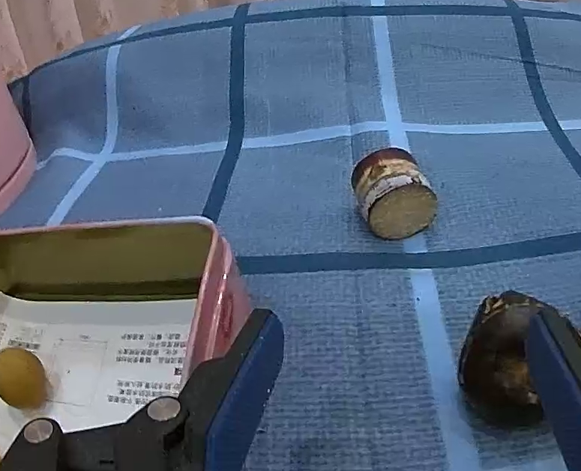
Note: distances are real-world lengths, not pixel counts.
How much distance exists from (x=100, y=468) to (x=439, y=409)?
114 mm

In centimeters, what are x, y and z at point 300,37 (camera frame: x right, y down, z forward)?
(0.3, -13.9, 30.6)

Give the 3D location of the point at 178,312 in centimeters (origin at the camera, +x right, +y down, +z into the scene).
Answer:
(-4.9, 3.3, 19.5)

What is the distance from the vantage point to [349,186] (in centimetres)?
24.3

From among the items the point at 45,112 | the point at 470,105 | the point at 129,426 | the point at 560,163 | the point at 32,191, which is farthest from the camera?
the point at 45,112

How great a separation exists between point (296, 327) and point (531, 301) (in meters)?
0.09

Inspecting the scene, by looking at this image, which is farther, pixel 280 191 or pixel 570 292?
pixel 280 191

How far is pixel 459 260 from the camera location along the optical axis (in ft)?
0.64

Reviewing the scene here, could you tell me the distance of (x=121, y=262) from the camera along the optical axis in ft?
0.62

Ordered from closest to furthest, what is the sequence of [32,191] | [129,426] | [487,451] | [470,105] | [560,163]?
[129,426] → [487,451] → [560,163] → [470,105] → [32,191]

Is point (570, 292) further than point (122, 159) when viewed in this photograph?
No

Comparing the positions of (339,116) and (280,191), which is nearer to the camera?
(280,191)

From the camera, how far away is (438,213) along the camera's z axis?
21.8 cm

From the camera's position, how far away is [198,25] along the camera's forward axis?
1.056ft

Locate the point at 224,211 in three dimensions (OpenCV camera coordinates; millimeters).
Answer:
(-36, -12, 245)

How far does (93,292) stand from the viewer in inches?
8.29

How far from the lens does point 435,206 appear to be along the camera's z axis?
0.20 m

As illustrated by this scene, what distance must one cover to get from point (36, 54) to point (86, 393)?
93.3cm

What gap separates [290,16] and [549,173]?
0.21 meters

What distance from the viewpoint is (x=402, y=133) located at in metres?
0.26

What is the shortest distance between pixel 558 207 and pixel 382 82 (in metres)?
0.14

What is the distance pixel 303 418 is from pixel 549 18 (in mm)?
319

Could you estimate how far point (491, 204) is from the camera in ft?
0.71
